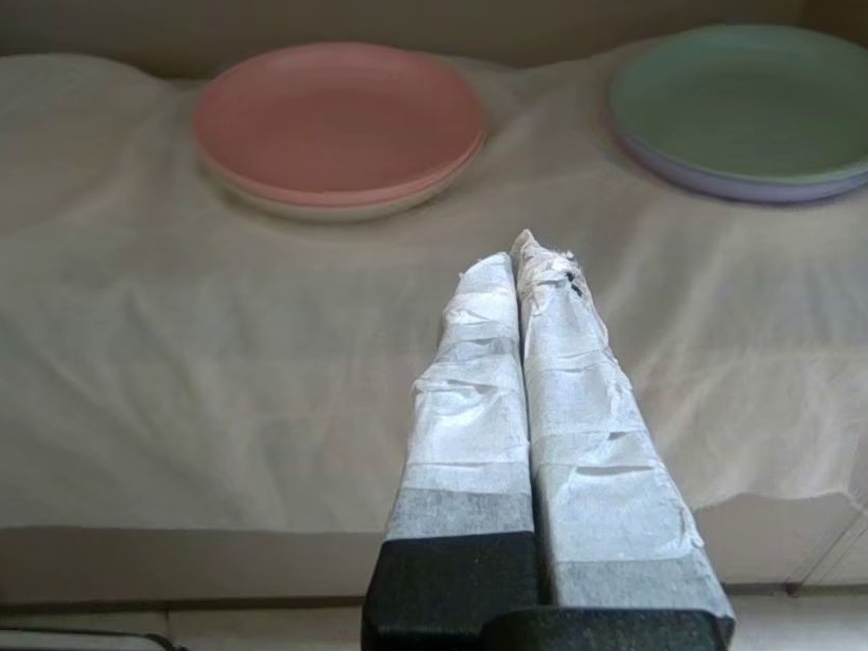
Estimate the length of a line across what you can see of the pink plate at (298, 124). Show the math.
Physical span ≈ 19.0 cm
Edge pixels: (194, 124), (482, 124)
Apparent span = 482 - 194 = 288 px
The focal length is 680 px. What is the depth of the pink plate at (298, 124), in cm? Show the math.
Depth = focal length * physical span / apparent span = 680 * 19.0 / 288 = 44.9 cm
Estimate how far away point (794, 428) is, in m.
0.468
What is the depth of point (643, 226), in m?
0.411
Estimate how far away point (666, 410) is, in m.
0.439
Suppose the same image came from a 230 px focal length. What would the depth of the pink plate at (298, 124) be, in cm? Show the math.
Depth = focal length * physical span / apparent span = 230 * 19.0 / 288 = 15.2 cm
